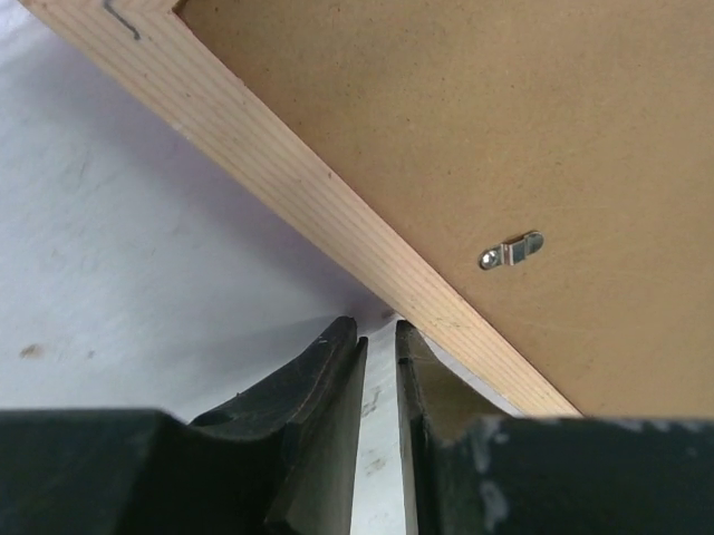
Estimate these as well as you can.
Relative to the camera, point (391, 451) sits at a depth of 7.3 in.
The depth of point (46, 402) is 5.0 in.
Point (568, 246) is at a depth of 6.6 in.
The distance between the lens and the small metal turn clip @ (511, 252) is 6.3 in.
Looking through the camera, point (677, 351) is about 8.9 in away.
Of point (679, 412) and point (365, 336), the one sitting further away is point (679, 412).
